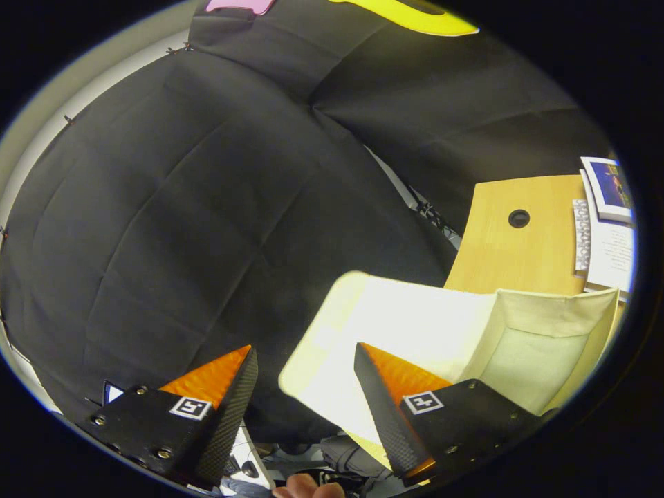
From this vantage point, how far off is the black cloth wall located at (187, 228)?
Roughly 53.3 cm from the viewpoint.

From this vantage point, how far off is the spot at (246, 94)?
Roughly 56.2 cm from the viewpoint.

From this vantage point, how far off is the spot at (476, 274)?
Roughly 43.3 cm from the viewpoint.

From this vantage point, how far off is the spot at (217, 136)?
Roughly 54.8 cm from the viewpoint.

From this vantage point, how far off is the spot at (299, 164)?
Roughly 67.3 cm from the viewpoint.

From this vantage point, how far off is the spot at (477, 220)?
Roughly 51.3 cm from the viewpoint.

